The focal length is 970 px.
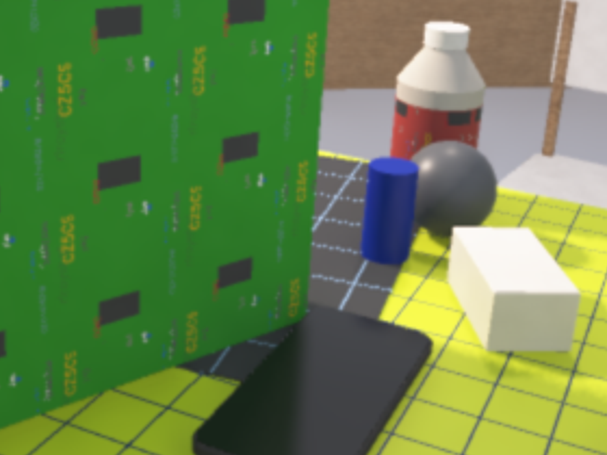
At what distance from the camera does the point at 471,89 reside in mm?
670

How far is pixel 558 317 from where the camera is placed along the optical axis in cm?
52.3

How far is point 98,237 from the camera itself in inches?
16.93

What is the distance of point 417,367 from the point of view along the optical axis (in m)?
0.49

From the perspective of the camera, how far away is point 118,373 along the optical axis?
46.5 cm

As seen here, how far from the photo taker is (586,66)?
2166mm

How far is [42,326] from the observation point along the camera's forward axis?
427mm
